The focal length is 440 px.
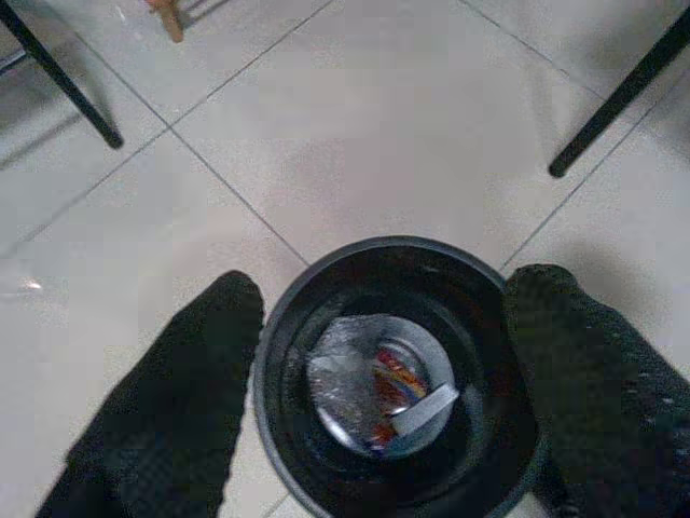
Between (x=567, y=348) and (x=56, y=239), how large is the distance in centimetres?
75.5

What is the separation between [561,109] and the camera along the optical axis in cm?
69.6

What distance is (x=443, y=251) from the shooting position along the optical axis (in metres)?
0.368

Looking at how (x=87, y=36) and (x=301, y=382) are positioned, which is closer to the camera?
(x=301, y=382)

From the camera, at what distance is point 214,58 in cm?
74.8

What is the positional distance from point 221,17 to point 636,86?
66.4 centimetres

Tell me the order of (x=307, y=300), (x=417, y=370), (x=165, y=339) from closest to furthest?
(x=165, y=339), (x=307, y=300), (x=417, y=370)

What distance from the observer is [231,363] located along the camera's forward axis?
0.264 feet

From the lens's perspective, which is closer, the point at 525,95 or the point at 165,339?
the point at 165,339

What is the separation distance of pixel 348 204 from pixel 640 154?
0.452 m

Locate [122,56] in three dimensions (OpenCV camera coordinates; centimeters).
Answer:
(-38.8, -34.9, 75.2)

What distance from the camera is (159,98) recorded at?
0.725m

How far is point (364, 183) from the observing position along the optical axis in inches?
26.49

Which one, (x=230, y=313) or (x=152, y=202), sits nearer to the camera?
(x=230, y=313)

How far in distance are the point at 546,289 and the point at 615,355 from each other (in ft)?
0.070

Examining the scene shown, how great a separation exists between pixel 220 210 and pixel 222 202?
0.047ft

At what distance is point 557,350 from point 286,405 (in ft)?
1.309

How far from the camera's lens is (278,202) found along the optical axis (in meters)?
0.668

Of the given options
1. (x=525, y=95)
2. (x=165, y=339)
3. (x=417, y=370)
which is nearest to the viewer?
(x=165, y=339)

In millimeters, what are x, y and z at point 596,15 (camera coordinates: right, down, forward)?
(436, -423, 756)

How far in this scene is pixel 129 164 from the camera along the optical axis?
690 millimetres

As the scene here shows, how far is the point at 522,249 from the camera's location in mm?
621

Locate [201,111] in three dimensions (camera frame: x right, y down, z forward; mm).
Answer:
(-240, -241, 718)
